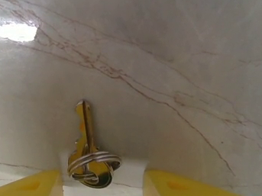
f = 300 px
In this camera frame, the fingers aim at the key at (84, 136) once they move up.
